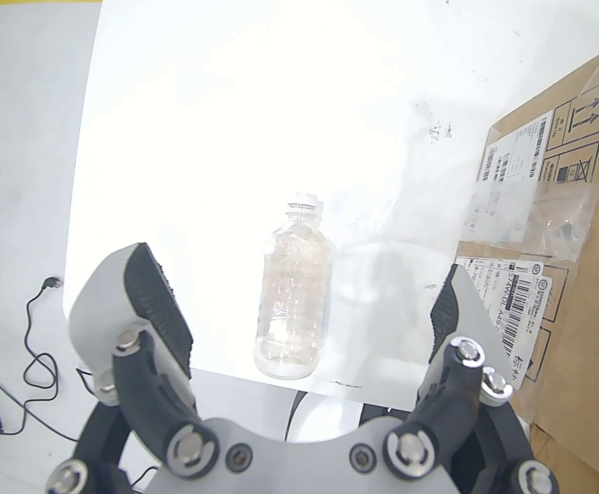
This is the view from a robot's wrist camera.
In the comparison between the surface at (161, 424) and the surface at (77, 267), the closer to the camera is the surface at (161, 424).
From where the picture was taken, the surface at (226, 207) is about 332 millimeters away.
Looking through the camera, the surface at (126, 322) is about 81 millimeters away.
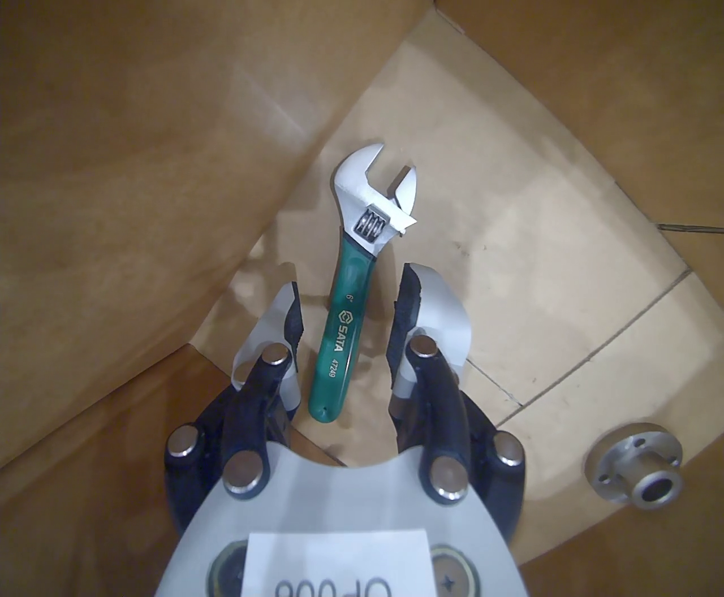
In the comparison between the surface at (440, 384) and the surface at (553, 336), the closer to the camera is the surface at (440, 384).
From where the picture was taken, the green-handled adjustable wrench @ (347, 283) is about 137 millimeters away.
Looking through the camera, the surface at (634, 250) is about 120 millimeters away.
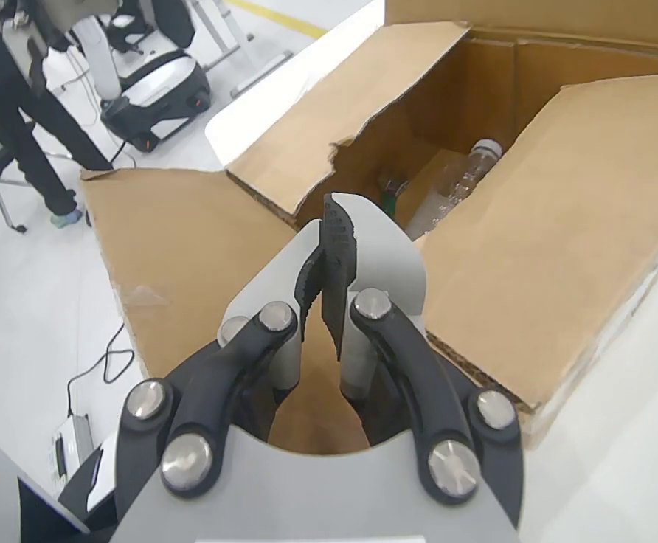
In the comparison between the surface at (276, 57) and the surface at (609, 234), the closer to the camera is the surface at (609, 234).
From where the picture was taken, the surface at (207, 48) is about 2506 millimeters away.
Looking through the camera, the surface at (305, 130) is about 297 millimeters away.
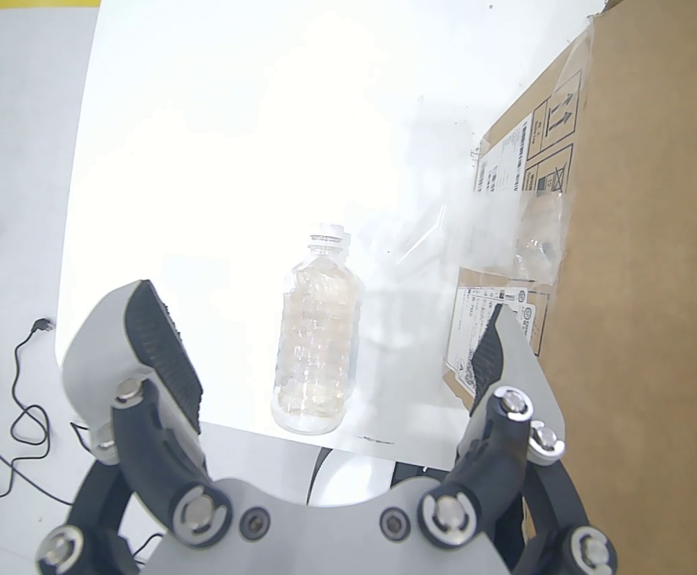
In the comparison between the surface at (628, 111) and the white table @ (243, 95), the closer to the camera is the surface at (628, 111).
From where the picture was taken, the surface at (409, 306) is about 328 millimeters away.
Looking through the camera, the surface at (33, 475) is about 953 millimeters away.
